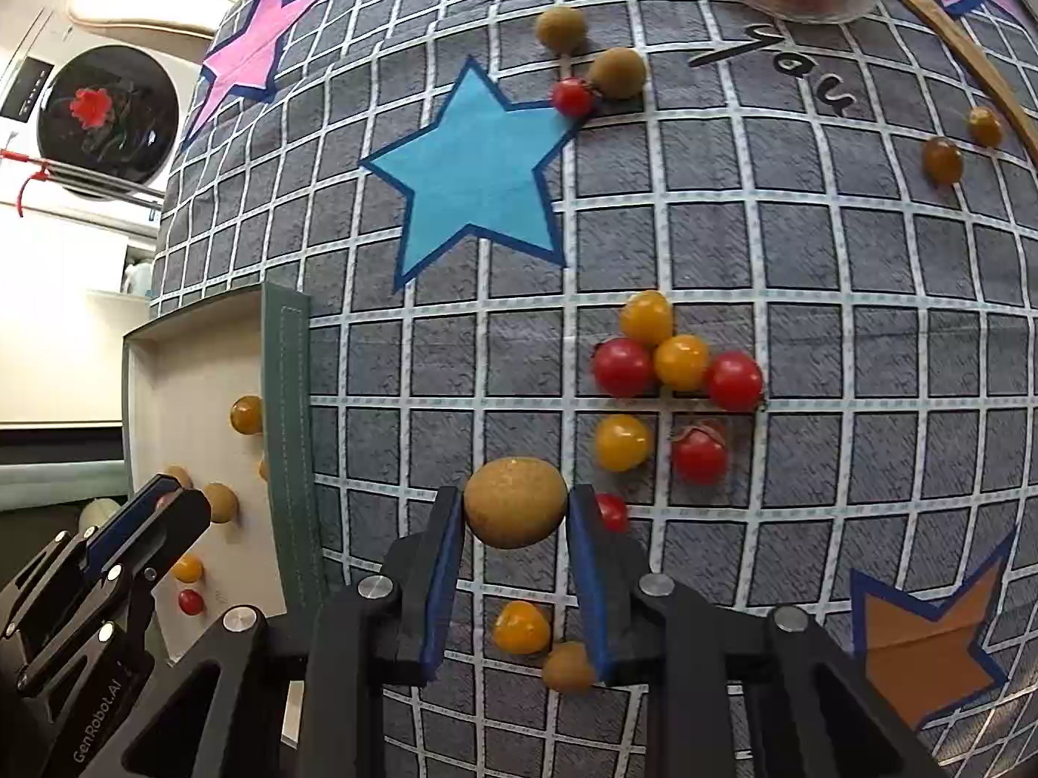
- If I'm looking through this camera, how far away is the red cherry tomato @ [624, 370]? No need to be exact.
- Approx. 6 in
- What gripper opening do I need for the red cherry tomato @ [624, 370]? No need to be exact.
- Approx. 1 in
